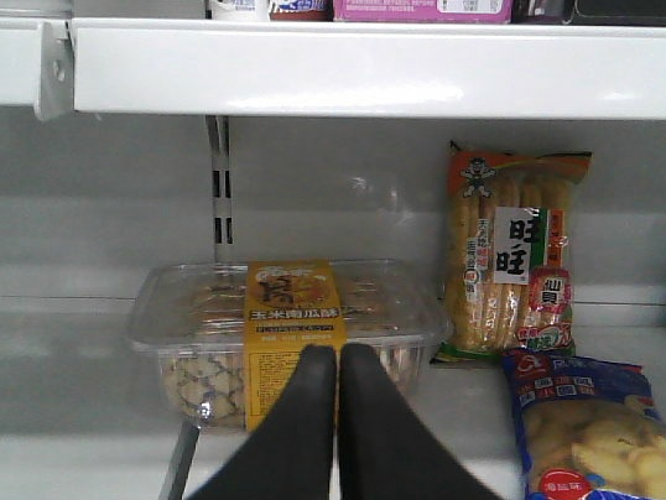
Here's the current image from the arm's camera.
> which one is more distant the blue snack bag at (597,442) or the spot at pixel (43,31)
The more distant is the blue snack bag at (597,442).
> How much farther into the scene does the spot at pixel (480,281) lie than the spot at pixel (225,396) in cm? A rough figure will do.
11 cm, approximately.
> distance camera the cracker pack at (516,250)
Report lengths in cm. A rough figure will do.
I'd estimate 57 cm.
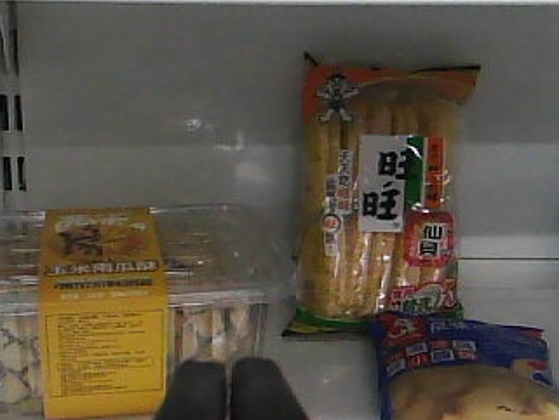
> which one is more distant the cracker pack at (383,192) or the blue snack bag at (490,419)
The more distant is the cracker pack.
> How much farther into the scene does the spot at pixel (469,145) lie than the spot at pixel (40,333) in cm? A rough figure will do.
23 cm, approximately.
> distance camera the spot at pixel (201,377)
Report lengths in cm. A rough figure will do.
I'd estimate 11 cm.
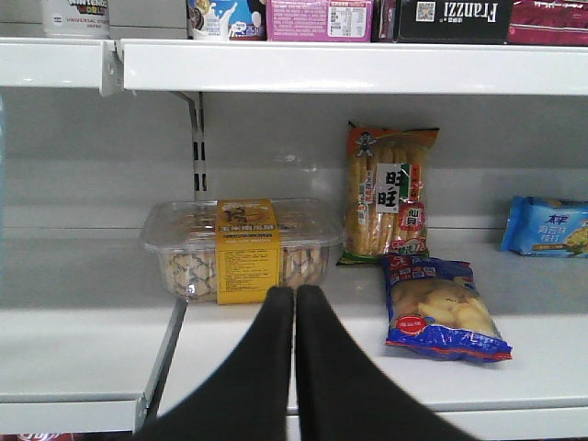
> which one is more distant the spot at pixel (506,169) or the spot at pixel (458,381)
The more distant is the spot at pixel (506,169).
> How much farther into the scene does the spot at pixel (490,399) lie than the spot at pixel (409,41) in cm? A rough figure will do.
9 cm, approximately.
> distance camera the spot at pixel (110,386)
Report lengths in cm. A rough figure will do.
I'd estimate 43 cm.
